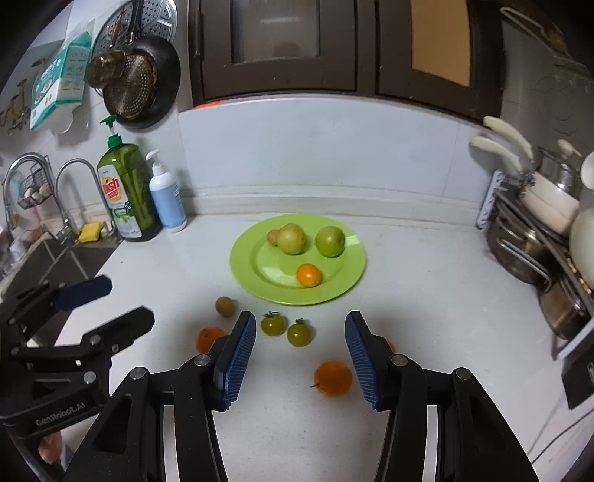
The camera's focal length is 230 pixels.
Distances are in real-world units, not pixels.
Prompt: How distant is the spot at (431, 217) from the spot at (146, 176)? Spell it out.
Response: Sixty-five centimetres

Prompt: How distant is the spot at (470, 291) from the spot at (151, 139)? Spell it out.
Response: Seventy-three centimetres

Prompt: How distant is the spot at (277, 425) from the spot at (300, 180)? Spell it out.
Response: Forty-three centimetres

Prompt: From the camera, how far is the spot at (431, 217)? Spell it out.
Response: Forty-seven centimetres

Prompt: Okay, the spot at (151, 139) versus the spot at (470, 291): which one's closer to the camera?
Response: The spot at (470, 291)

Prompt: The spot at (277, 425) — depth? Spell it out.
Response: Nineteen centimetres

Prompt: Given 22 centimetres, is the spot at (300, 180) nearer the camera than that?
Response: No

